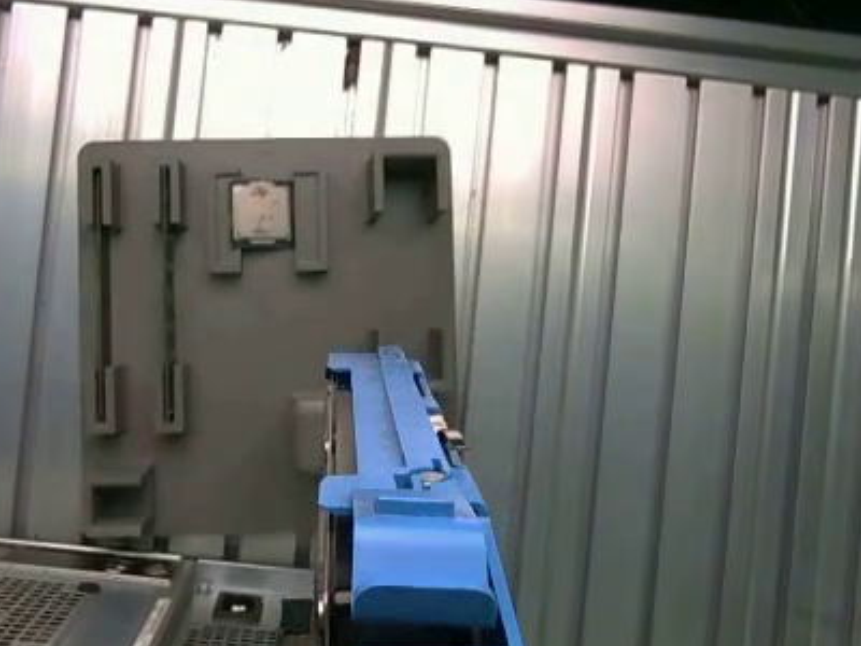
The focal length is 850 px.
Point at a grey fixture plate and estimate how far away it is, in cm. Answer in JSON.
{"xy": [270, 293], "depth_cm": 47.2}
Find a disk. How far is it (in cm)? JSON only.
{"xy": [414, 520], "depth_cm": 11.4}
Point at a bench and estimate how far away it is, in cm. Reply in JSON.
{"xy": [689, 315], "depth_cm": 49.4}
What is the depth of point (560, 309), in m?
0.491
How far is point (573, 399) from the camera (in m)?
0.490
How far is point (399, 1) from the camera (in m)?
0.487
